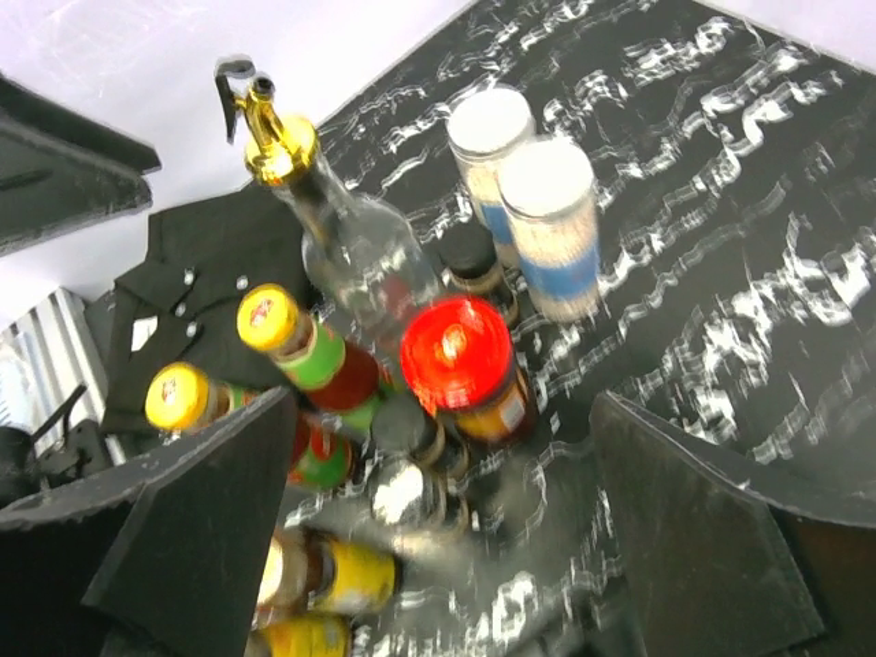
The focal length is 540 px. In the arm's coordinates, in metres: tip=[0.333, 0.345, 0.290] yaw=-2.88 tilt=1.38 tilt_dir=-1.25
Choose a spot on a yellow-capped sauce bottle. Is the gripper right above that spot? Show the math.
Yellow-capped sauce bottle: pixel (308, 635)
Where the gripper would land: (548, 538)
Offset right in the picture: about -0.159 m
Offset up in the picture: about -0.061 m
Picture right, in the arm's axes = (cos(yaw), sin(yaw)) = (cos(-2.88), sin(-2.88)) = (-0.966, -0.259)
Picture up, in the arm's axes = (-sin(yaw), cos(yaw)) = (0.259, -0.966)
Move = offset right * picture right + offset up * picture up = -0.159 * (-0.966, -0.259) + (-0.061) * (0.259, -0.966) = (0.138, 0.100) m
Goal = tip + move = (0.333, 0.345) + (0.138, 0.100) = (0.471, 0.445) m
Distance to move = sqrt(0.138^2 + 0.100^2) = 0.170 m
Lined up (within 0.02 m)? 0.170 >= 0.02, so no
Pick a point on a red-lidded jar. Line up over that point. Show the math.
Red-lidded jar: pixel (460, 368)
Where the gripper would land: (548, 538)
Offset right in the picture: about -0.027 m
Offset up in the picture: about 0.073 m
Picture right, in the arm's axes = (cos(yaw), sin(yaw)) = (cos(-2.88), sin(-2.88)) = (-0.966, -0.259)
Picture up, in the arm's axes = (-sin(yaw), cos(yaw)) = (0.259, -0.966)
Move = offset right * picture right + offset up * picture up = -0.027 * (-0.966, -0.259) + 0.073 * (0.259, -0.966) = (0.045, -0.064) m
Goal = tip + move = (0.333, 0.345) + (0.045, -0.064) = (0.378, 0.281) m
Distance to move = sqrt(0.045^2 + (-0.064)^2) = 0.078 m
Lined up before moving (within 0.02 m)? 0.078 >= 0.02, so no
